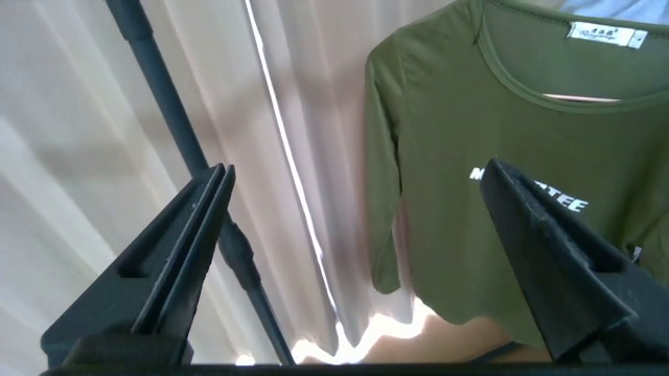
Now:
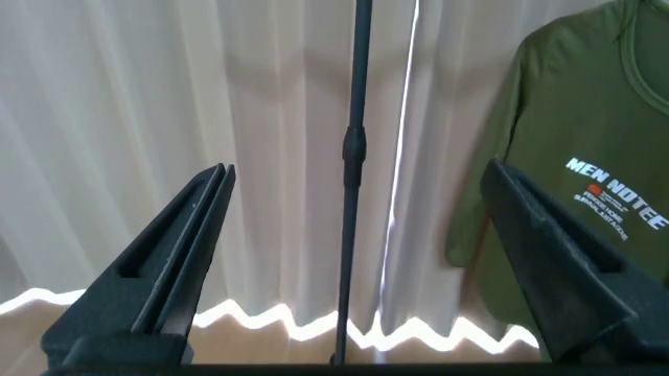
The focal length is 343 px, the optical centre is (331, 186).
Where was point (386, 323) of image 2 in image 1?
[350, 334]
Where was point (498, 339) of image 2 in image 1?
hidden
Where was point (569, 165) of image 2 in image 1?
[472, 176]
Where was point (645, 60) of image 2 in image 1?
[512, 57]
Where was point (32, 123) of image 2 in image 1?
out of view
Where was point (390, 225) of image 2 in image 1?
[318, 255]
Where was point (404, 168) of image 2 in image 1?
[307, 203]
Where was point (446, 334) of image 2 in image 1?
[409, 320]
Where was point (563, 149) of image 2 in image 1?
[461, 161]
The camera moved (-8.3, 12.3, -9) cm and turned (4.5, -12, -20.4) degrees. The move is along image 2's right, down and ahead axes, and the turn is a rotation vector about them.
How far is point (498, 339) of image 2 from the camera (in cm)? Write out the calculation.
Match in image 1: hidden, so can't triangulate
Depth ≈ 100.8 cm
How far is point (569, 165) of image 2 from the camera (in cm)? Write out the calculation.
Match in image 1: (472, 176)
Lens distortion: small
Corrected for the turn = (472, 176) rotated by (-4.5, 12, 20.4) degrees = (554, 273)
Disparity in y = 273 − 165 = 108 px
Pixels from centre = 273 − 186 = 87 px
Depth = (focal length × move down − pixels from centre × move ahead) / disparity = (343 × 12.3 − 87 × (-9)) / 108 = (4218.9 − (-783)) / 108 = 5001.9 / 108 = 46.3 cm
